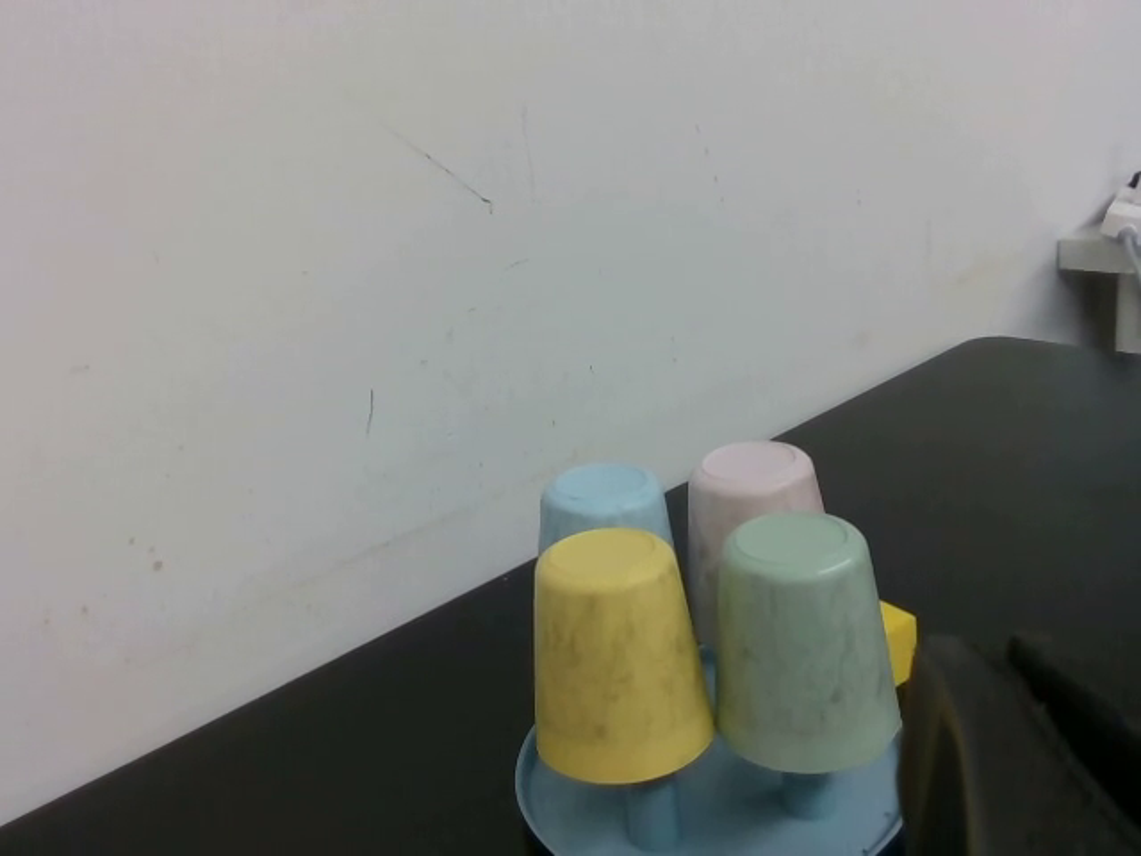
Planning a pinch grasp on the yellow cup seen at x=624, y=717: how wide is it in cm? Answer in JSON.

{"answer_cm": 6.1}

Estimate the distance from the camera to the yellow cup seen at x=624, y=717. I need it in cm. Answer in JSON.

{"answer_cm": 38.7}

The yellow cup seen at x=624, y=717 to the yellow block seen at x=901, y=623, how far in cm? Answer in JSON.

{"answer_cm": 24.4}

